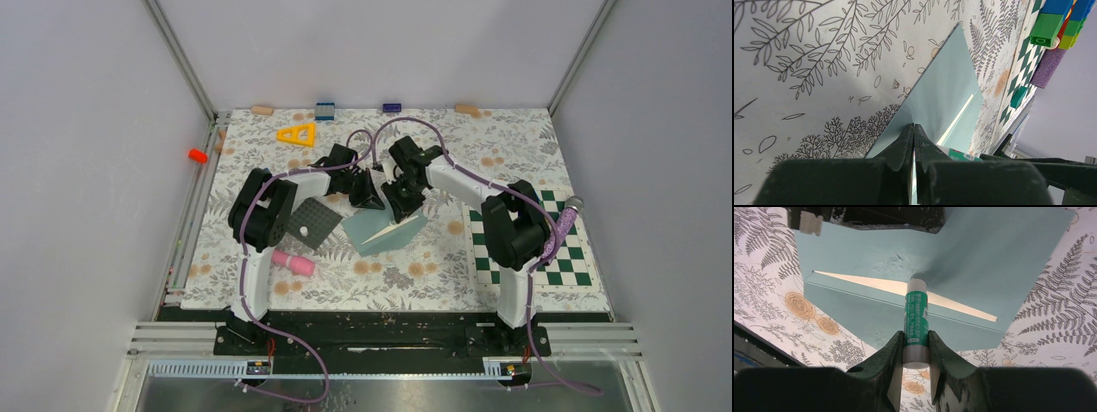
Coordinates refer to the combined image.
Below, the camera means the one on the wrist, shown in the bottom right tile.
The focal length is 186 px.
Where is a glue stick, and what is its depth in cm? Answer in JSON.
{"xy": [916, 313], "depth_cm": 14.3}
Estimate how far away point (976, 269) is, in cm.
15.8
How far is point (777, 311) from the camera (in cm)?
24.1
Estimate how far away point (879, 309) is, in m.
0.20
